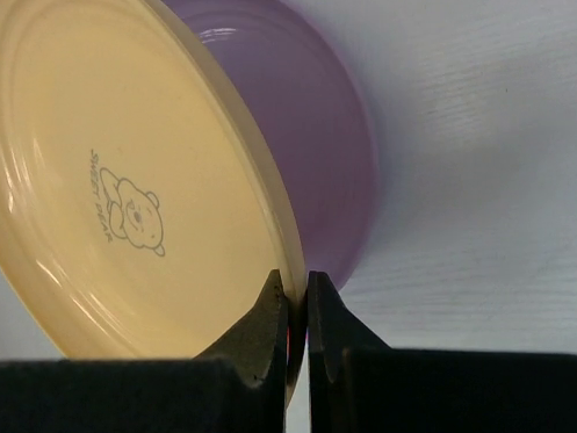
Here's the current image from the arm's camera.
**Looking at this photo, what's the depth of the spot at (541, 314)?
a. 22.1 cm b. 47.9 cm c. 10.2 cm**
a

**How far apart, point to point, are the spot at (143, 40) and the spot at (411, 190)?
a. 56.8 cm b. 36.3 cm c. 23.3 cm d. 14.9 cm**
d

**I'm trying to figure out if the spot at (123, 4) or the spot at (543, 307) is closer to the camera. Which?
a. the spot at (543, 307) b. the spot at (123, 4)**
b

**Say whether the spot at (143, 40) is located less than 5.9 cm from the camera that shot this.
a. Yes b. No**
b

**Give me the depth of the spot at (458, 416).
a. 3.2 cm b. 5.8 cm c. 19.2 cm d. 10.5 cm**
a

